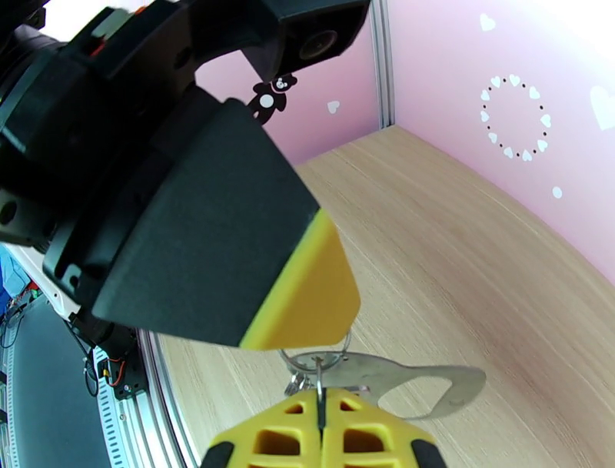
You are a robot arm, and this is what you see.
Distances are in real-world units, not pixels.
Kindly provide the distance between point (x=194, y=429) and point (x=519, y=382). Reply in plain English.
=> About 442 mm apart.
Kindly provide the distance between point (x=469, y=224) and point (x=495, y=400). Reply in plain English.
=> About 318 mm apart.
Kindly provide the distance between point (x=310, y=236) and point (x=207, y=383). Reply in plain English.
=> About 419 mm apart.
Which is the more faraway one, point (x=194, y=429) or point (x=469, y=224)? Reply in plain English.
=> point (x=469, y=224)
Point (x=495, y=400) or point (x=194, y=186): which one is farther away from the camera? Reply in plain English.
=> It would be point (x=495, y=400).
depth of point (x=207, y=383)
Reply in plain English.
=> 405 mm.
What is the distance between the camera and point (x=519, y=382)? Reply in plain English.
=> Around 332 mm.
